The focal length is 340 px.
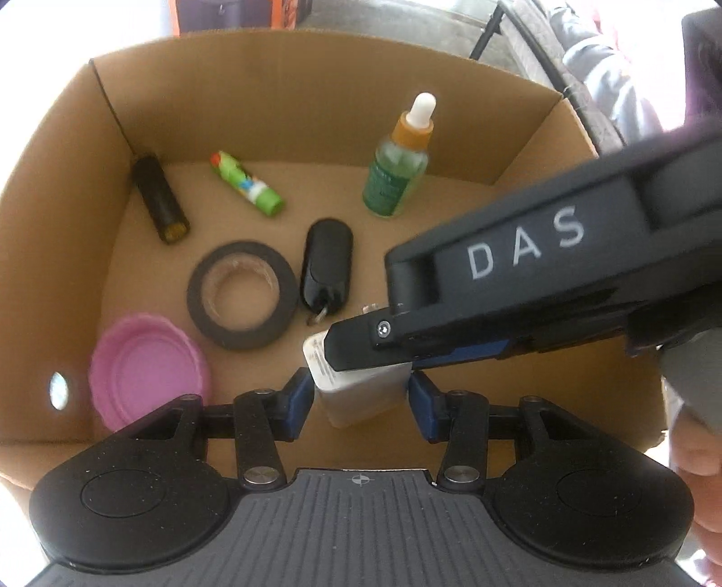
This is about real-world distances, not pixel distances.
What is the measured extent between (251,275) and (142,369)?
0.095m

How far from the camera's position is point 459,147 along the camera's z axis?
249 mm

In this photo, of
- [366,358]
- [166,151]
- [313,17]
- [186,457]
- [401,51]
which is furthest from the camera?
[313,17]

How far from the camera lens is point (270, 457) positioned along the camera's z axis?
69 millimetres

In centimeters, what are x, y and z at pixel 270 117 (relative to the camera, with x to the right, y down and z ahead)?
(-6.5, -13.0, 21.2)

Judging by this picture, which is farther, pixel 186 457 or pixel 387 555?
pixel 186 457

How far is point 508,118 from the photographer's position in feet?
0.701

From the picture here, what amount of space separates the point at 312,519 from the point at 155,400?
17.0 centimetres

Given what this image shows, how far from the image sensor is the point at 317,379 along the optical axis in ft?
0.388

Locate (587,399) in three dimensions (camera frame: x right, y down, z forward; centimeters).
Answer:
(14.0, 6.2, 17.1)

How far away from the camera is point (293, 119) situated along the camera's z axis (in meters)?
0.217

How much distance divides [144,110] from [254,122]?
0.086 m

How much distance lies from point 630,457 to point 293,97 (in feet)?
0.819

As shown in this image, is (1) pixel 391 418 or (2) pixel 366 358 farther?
(1) pixel 391 418

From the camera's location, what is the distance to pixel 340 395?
0.121 metres

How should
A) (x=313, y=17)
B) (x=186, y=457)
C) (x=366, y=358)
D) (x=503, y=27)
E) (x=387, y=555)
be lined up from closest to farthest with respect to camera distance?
1. (x=387, y=555)
2. (x=186, y=457)
3. (x=366, y=358)
4. (x=503, y=27)
5. (x=313, y=17)

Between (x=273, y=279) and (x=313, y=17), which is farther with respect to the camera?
(x=313, y=17)

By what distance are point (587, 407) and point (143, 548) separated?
0.730ft

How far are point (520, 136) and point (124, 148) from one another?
0.301 meters

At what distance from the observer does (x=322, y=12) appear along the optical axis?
1.122m

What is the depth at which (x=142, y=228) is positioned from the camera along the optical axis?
0.212 meters

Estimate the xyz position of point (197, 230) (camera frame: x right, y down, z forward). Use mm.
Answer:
(-118, -48, 219)

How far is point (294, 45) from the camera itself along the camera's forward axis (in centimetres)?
15.9
